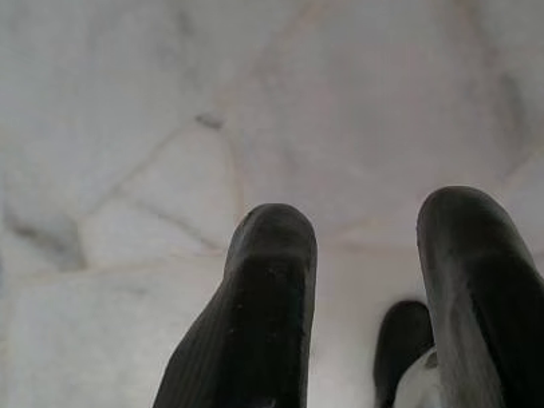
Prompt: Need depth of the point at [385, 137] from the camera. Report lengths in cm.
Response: 64.1 centimeters

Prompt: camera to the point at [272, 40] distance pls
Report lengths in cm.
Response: 66.7 centimeters

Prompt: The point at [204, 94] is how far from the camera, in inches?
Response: 26.6 inches

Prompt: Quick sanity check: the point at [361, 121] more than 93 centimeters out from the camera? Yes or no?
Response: No

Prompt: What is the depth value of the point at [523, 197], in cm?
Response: 61.6 centimeters

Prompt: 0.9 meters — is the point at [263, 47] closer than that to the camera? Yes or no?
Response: Yes

